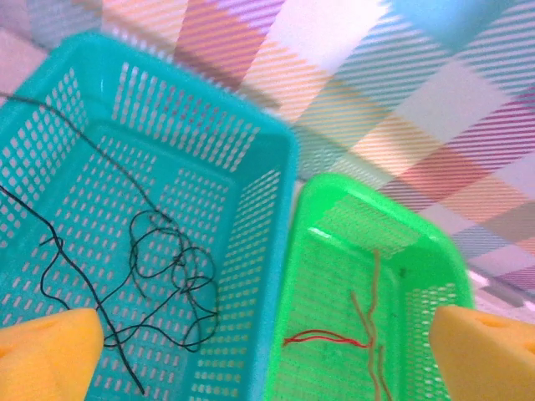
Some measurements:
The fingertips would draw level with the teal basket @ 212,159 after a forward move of 0.34 m.
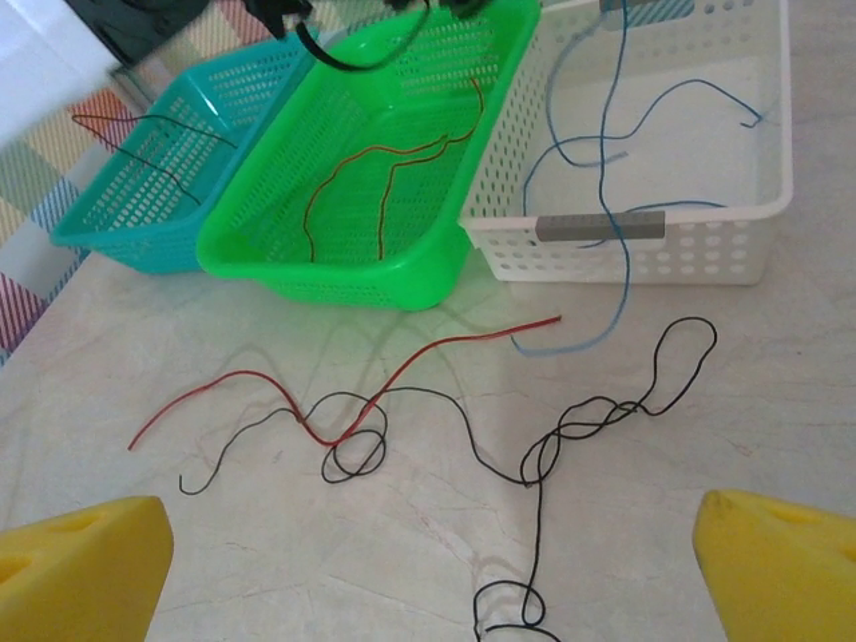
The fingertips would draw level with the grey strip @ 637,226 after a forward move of 0.25 m.
